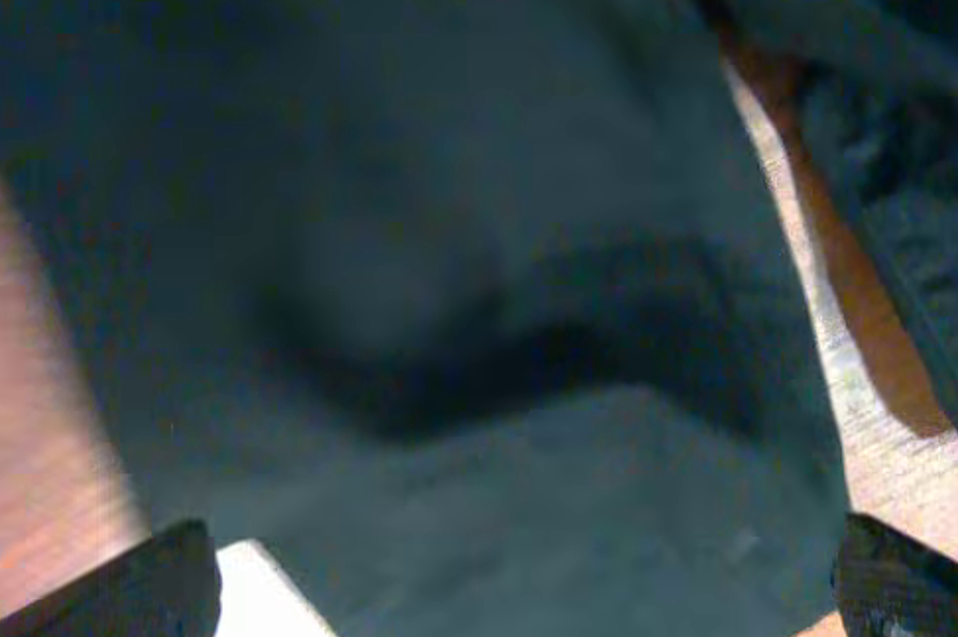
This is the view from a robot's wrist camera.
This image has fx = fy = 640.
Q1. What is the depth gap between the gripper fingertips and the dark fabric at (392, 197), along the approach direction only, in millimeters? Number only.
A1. 103

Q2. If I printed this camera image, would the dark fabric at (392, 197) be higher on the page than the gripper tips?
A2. yes

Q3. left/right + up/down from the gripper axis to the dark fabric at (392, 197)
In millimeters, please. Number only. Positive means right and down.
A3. [-37, -27]

